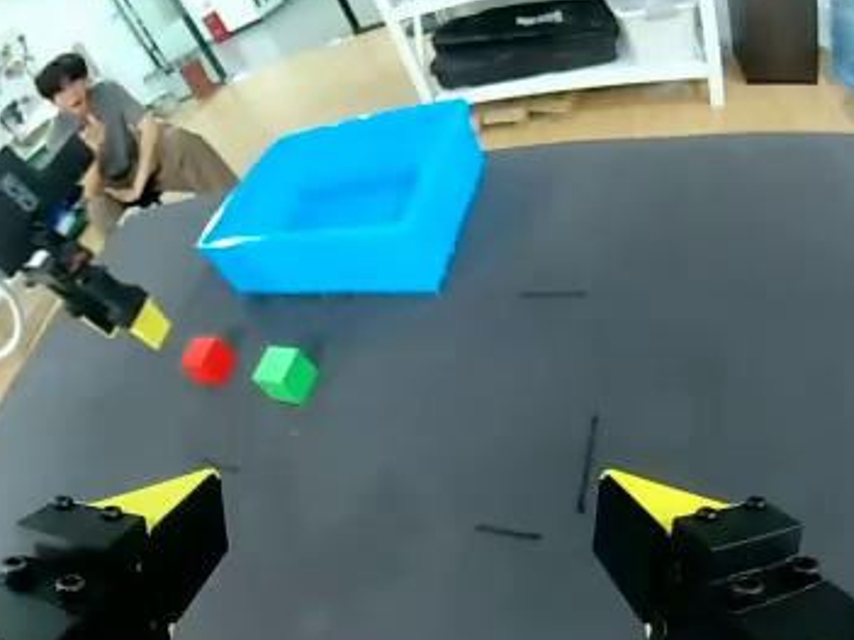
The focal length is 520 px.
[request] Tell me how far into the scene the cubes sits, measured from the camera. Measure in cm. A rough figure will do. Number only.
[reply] 35
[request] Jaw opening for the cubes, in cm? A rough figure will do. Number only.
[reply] 5
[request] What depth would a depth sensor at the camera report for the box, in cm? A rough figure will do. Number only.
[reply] 51
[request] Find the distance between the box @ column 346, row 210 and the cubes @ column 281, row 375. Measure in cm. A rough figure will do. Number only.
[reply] 21
